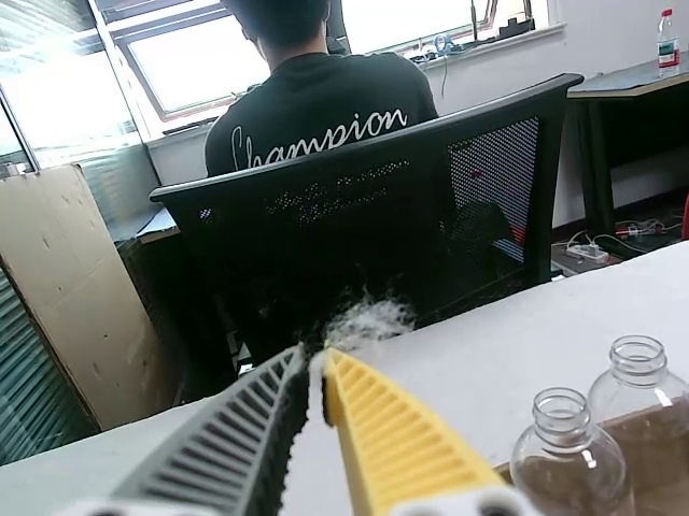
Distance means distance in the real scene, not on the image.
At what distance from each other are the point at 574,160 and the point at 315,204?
2107 millimetres

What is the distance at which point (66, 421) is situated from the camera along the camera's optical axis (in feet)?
3.20

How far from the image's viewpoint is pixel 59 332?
95.4cm

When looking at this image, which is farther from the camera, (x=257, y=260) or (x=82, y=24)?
(x=82, y=24)

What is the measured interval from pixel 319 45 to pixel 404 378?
0.65 metres

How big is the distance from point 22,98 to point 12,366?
2.100 feet

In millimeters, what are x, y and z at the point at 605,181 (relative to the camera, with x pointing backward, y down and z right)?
(-2148, -345, 1147)

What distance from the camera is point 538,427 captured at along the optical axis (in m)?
0.17

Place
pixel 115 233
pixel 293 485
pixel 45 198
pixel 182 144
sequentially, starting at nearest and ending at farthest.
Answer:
pixel 293 485
pixel 45 198
pixel 115 233
pixel 182 144

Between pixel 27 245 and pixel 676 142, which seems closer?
pixel 27 245

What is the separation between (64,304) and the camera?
3.283 ft

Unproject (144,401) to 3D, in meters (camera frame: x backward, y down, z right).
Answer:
(-1.204, 0.352, -0.496)

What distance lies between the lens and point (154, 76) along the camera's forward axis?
6.808 feet

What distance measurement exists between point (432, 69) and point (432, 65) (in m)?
0.02

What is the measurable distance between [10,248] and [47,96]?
0.60m

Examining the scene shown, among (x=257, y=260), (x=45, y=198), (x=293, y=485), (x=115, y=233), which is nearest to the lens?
(x=293, y=485)

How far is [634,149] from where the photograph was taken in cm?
215.3

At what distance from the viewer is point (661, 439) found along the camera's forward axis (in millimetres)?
190

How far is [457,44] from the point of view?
2.10 m

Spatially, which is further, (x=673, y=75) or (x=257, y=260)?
(x=673, y=75)

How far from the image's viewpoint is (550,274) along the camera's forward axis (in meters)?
0.70

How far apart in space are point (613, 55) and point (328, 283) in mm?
2189

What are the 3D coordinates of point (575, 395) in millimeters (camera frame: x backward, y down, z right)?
(-164, 46, 78)
